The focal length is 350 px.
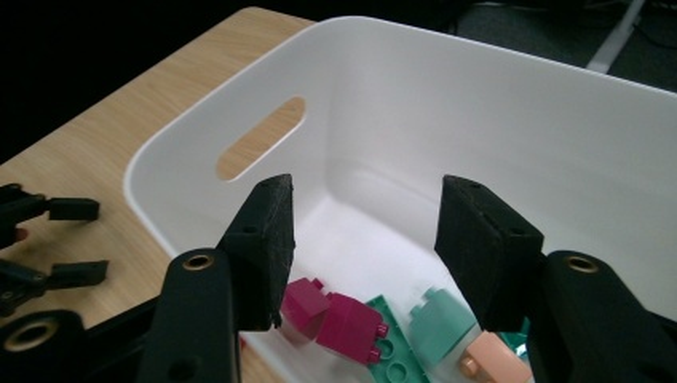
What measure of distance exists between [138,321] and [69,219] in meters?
0.353

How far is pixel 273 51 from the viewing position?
21.5cm

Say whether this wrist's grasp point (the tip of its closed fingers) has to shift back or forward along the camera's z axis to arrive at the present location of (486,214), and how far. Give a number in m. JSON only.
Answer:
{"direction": "back", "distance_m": 0.032}

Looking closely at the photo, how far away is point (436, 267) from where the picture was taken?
0.268 meters

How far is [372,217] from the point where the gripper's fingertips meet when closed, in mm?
192

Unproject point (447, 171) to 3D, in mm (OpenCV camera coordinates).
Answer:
(85, -15, 267)

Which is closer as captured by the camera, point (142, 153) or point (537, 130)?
point (142, 153)

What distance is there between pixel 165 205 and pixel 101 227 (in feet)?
0.716

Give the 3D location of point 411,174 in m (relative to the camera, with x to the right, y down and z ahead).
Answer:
(0.063, -0.014, 0.299)

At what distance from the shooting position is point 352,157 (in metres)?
0.315

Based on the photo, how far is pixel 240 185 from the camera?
0.793ft

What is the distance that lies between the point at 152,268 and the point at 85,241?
91mm

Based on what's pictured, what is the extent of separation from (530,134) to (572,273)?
0.523ft

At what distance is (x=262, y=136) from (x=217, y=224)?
18.2cm

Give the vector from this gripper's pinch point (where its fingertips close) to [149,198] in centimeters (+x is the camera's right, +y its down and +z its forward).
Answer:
(-10.3, -0.3, 6.1)

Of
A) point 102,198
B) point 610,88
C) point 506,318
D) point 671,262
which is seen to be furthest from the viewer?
point 102,198

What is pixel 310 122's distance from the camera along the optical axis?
0.883 ft

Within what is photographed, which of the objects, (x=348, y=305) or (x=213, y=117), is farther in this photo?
(x=348, y=305)

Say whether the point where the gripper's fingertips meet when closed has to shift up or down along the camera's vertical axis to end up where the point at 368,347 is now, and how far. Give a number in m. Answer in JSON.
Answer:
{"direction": "down", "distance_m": 0.090}

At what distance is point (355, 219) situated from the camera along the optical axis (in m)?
0.304

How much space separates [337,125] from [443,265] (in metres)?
0.140

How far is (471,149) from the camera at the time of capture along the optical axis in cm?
23.8

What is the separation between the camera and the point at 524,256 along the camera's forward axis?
0.072 metres

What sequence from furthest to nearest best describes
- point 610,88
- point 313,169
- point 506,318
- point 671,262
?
point 313,169 > point 671,262 > point 610,88 > point 506,318

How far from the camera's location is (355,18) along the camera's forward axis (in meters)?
0.225

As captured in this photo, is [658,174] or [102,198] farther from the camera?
[102,198]

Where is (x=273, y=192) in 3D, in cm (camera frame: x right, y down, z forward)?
(-1.7, 0.0, 9.4)
